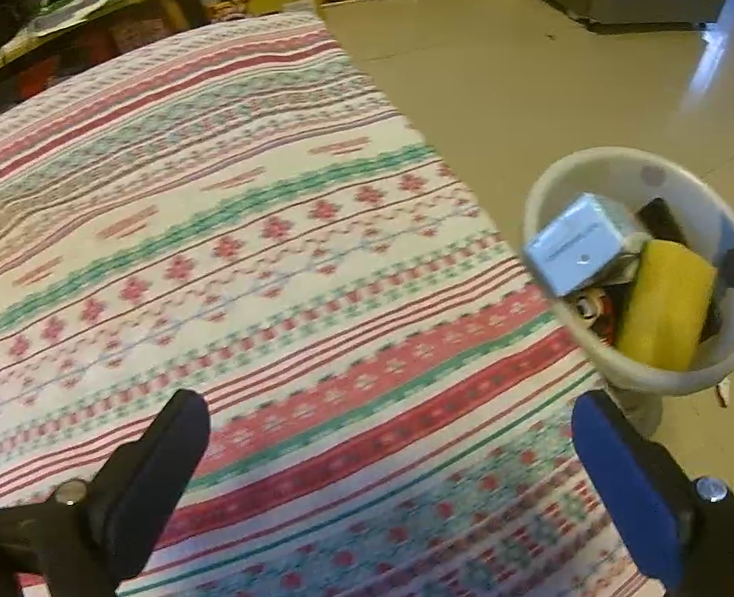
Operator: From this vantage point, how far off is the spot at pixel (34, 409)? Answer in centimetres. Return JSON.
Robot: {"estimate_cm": 18.4}
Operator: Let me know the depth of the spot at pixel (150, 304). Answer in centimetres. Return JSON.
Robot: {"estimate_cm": 21.6}
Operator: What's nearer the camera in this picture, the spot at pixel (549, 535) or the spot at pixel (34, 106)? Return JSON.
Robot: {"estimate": "spot at pixel (549, 535)"}
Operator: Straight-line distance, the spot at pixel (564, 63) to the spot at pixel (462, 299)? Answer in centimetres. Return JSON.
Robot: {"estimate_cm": 97.5}
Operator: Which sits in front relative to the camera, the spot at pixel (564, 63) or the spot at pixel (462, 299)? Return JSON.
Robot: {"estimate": "spot at pixel (462, 299)"}
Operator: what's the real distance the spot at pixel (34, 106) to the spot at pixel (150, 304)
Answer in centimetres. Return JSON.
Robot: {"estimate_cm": 29.8}
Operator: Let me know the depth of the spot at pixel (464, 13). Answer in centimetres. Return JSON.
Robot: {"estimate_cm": 102.0}
